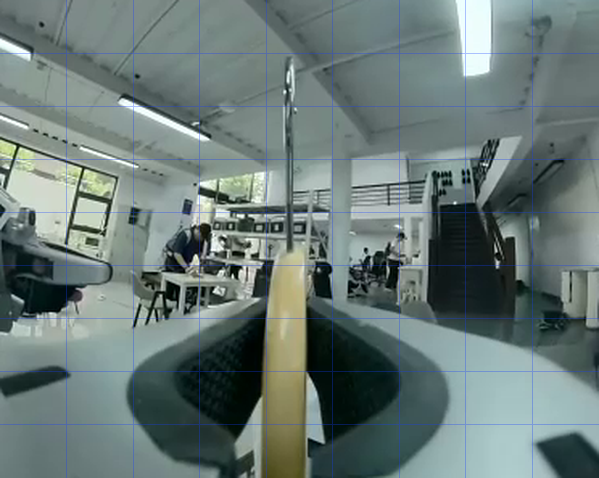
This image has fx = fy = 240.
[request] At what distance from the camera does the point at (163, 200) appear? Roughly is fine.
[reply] 5.6 meters or so.
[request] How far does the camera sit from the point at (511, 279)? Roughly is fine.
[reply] 3.3 meters from the camera.
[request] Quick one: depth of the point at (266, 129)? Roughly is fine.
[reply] It's 3.1 meters away.
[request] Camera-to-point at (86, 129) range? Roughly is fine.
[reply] Estimated at 2.9 meters.
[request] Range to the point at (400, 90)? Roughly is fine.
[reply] Around 2.0 meters.
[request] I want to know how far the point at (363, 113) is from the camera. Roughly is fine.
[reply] Somewhere near 2.5 meters.
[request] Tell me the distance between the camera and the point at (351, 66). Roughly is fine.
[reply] Close to 1.8 meters.
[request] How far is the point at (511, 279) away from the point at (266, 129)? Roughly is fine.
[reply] Looks like 4.5 meters.
